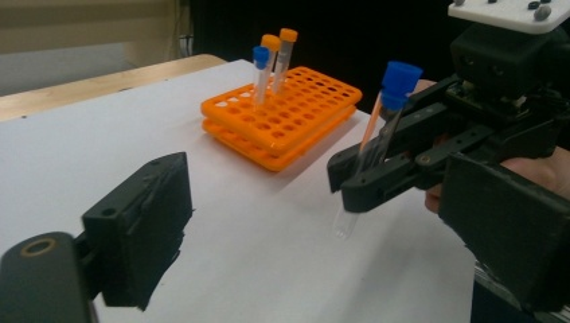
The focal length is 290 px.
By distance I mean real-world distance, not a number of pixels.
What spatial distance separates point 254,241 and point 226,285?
0.159 ft

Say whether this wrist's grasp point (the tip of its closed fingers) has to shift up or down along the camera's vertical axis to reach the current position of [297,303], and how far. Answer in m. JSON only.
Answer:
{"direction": "down", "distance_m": 0.103}

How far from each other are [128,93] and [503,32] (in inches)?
17.37

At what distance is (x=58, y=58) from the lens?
1.897m

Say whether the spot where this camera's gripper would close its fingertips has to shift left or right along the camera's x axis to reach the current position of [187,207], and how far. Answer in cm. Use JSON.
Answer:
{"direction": "left", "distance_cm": 4.0}

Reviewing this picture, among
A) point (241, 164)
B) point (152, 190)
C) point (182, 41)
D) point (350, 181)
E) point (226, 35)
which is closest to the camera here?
point (152, 190)

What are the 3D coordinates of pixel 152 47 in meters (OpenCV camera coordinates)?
(-0.823, -0.709, 1.820)

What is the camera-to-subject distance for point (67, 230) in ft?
0.775

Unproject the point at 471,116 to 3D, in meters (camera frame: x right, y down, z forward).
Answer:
(0.116, -0.027, 0.179)

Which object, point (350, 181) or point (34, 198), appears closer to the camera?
point (350, 181)

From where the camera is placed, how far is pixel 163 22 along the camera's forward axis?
164.5 centimetres

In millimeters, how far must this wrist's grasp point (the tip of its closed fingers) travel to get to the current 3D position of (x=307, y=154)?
276

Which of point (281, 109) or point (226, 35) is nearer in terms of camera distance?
point (281, 109)

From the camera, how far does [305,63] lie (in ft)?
4.045

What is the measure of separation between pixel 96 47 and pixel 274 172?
2.392 meters

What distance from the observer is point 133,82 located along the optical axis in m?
0.495

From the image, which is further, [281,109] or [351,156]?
[281,109]

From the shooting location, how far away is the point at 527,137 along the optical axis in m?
0.154

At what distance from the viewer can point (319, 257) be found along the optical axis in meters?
0.261

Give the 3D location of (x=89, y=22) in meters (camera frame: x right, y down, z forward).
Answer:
(-0.915, -0.652, 1.360)

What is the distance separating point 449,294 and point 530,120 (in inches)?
6.67

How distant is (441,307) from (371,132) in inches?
7.26

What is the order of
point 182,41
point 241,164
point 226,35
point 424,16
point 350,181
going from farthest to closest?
1. point 182,41
2. point 226,35
3. point 424,16
4. point 241,164
5. point 350,181

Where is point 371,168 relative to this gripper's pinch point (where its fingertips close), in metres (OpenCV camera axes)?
(0.038, -0.002, 0.049)

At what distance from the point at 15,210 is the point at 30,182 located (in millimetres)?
35

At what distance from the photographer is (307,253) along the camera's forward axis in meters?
0.262

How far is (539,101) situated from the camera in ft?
0.533
